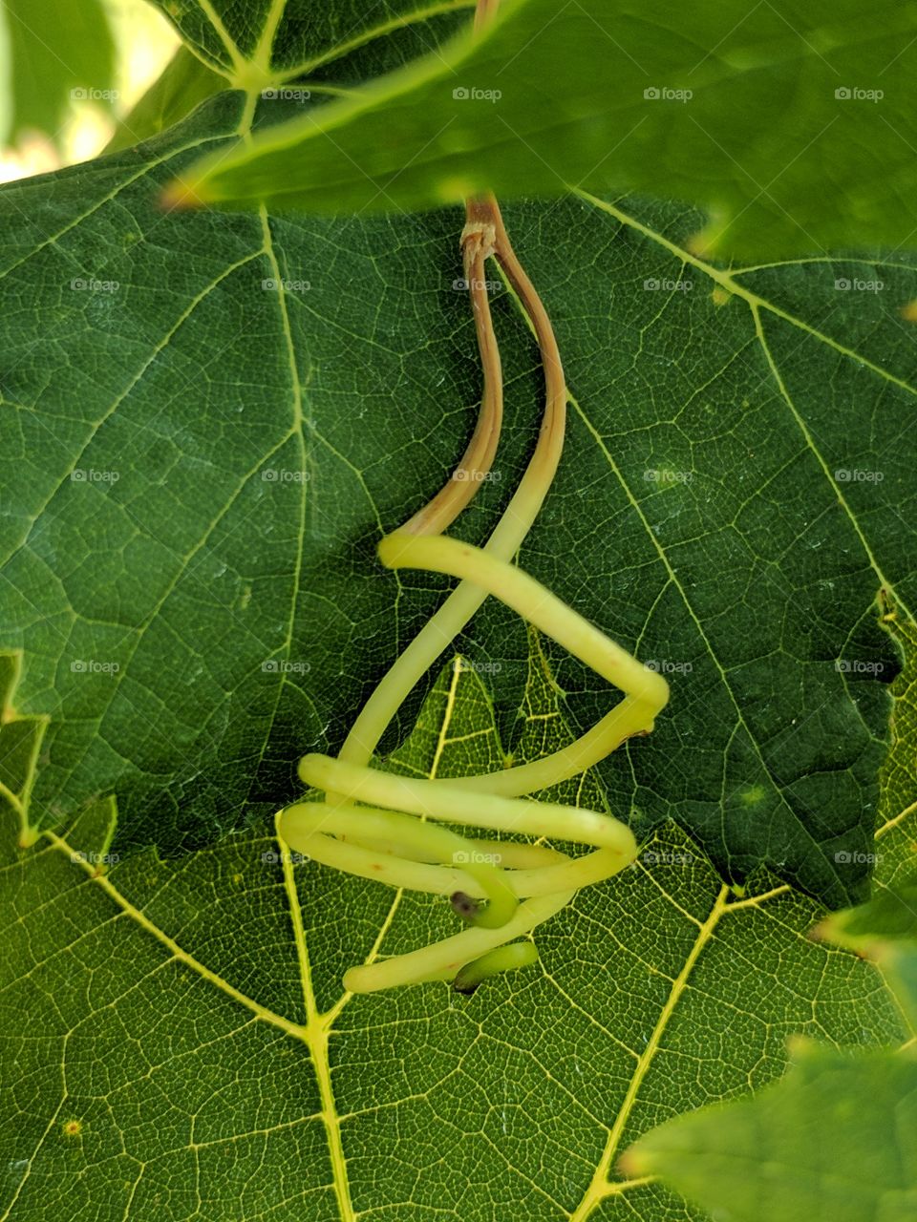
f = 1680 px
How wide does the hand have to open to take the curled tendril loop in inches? About 1.1 inches.
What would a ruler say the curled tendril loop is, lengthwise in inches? About 2.4 inches.
